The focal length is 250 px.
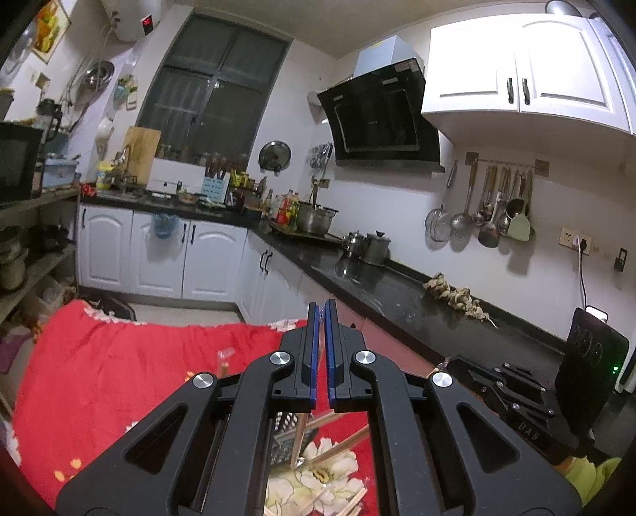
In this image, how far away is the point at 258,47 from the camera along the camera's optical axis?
1780 mm

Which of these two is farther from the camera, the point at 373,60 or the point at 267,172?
the point at 267,172

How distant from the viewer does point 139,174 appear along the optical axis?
5.043ft

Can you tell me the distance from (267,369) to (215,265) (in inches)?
67.02

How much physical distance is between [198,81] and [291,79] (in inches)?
35.88

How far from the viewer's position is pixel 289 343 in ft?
0.29

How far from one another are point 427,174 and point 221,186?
64.49 inches

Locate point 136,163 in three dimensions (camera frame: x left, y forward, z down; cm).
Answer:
(147.5, 149.1, -72.5)

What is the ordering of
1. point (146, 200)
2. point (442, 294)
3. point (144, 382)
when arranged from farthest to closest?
point (146, 200) > point (442, 294) > point (144, 382)

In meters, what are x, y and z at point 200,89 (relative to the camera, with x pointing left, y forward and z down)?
(1.097, 1.717, -1.531)

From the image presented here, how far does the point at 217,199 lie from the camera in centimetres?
195.0

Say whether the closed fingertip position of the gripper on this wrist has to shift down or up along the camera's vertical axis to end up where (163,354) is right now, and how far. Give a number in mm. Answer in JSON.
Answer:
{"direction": "down", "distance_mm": 188}

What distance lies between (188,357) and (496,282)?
43.20 inches

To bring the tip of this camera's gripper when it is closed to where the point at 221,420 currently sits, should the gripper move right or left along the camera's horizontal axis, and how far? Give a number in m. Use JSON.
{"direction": "left", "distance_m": 0.029}

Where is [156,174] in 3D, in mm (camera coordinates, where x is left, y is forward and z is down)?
(1353, 1653, -653)

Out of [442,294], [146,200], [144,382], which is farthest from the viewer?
[146,200]

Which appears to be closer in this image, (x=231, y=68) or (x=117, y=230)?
(x=117, y=230)

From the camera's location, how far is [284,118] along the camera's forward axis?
6.796 ft

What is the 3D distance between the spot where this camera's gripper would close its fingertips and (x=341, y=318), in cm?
67.3

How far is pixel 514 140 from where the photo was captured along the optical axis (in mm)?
677

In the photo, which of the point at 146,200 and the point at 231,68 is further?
the point at 231,68

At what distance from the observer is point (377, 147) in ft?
4.39

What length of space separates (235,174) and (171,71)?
1.29 metres

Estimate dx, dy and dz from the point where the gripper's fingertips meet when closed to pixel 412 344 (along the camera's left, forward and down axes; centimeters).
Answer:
(-22.0, 37.9, 17.7)

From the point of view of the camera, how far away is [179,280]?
1520mm

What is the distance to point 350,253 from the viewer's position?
52.89 inches

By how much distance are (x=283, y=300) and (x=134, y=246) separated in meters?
1.08
